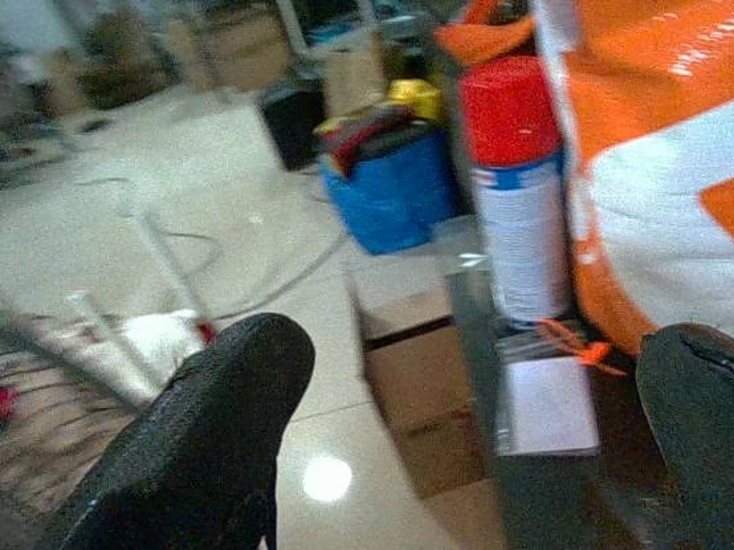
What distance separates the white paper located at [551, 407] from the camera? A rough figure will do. It's roughly 39 centimeters from the lens.
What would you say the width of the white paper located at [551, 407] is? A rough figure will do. My estimate is 6 centimeters.
